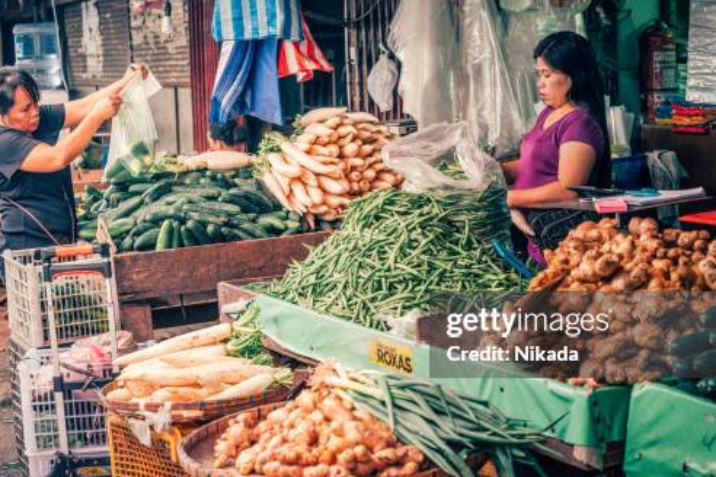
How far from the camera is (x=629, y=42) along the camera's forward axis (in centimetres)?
779

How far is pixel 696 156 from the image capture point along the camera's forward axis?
7614 millimetres

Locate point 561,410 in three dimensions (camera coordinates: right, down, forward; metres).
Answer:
(0.70, 0.60, 3.54)

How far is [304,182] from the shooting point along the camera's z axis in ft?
23.7

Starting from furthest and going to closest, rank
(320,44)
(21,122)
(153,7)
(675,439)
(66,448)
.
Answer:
(153,7)
(320,44)
(21,122)
(66,448)
(675,439)

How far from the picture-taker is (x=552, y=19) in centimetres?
701

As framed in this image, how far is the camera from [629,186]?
5919 millimetres

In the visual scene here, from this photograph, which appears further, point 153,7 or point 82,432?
point 153,7

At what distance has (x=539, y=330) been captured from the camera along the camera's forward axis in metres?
3.78

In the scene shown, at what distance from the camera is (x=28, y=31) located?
15.7 metres

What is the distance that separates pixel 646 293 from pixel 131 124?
179 inches

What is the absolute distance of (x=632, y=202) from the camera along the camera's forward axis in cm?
441

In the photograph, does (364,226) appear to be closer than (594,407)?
No

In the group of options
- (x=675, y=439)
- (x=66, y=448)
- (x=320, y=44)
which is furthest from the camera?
(x=320, y=44)

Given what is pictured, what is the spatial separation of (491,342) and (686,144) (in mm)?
4343

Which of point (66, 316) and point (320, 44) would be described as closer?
point (66, 316)

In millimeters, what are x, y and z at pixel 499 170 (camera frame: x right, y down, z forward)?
(827, -395, 5936)

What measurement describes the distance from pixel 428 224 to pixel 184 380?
5.01 ft

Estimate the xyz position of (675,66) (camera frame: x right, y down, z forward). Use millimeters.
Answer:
(2445, -1326, 7838)

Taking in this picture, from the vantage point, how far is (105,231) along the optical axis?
6950 millimetres

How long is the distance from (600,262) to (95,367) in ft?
8.44

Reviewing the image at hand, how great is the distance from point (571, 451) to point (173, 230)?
3822 mm

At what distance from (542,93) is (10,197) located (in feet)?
11.9
